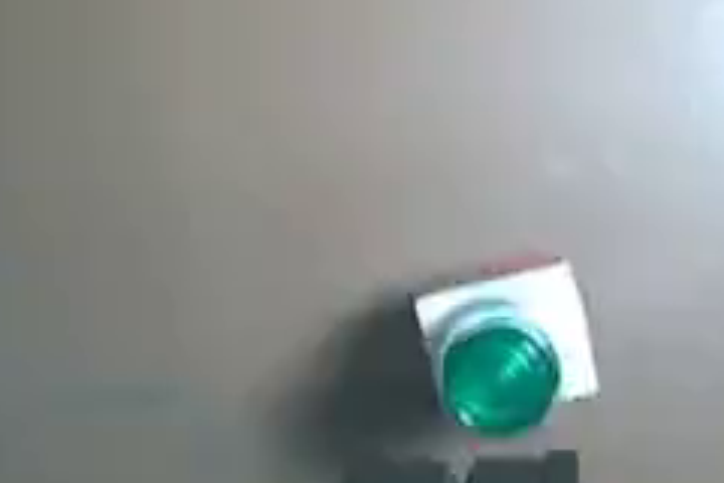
Estimate the green button's real width, not how big it looks in the image. A rough figure will do.
Answer:
~23 mm
